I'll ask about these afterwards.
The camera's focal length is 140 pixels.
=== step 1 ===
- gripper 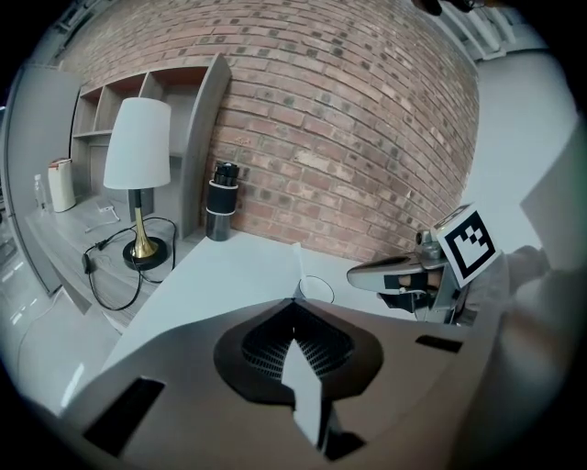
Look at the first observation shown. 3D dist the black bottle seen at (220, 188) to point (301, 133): 12.5 in.
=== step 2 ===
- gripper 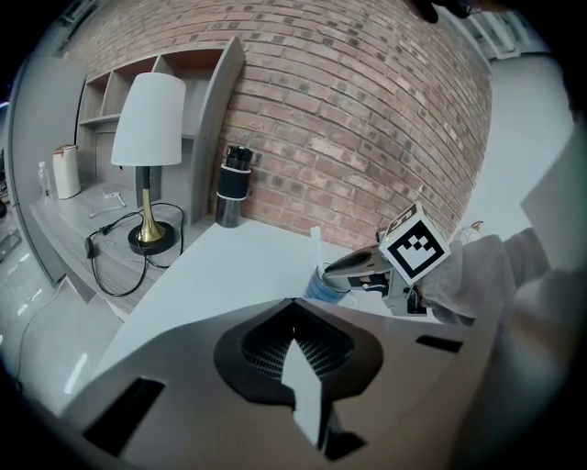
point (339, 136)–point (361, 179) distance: 7.0 in.
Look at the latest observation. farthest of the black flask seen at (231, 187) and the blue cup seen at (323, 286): The black flask.
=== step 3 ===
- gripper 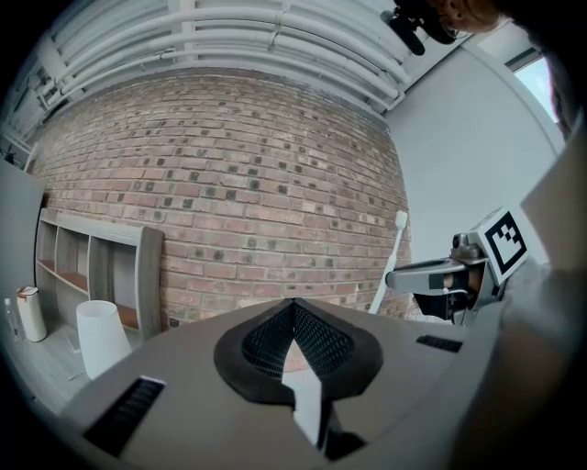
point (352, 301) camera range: 23.6 in.
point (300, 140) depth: 24.6 in.
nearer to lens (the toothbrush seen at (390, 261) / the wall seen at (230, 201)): The toothbrush.
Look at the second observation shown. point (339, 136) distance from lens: 15.8 in.
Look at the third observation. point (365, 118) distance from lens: 33.9 in.
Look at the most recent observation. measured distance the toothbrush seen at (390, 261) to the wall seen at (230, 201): 20.5 in.
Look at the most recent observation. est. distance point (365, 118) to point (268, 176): 40.7 in.
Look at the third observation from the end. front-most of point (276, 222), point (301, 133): Point (301, 133).
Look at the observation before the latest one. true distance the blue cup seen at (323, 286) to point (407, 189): 23.2 in.
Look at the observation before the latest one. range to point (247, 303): 9.8 in.
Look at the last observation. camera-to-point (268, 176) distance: 21.7 in.
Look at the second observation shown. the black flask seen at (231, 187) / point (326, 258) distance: 15.4 in.
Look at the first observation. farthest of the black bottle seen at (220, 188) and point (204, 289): The black bottle seen at (220, 188).
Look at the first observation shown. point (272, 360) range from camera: 2.7 in.
